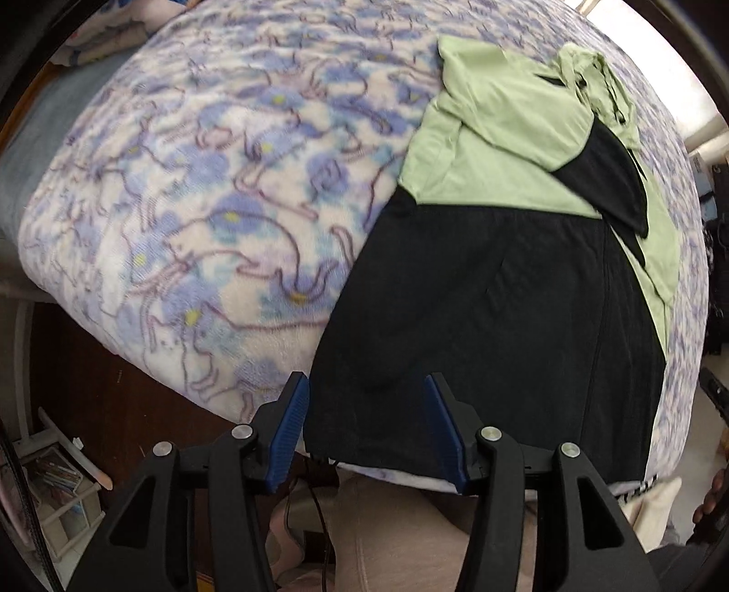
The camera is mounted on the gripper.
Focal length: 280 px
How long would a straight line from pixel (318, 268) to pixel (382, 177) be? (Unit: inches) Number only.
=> 4.4
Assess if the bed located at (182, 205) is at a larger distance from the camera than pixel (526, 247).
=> No
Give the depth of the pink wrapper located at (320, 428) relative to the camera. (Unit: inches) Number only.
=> Not found
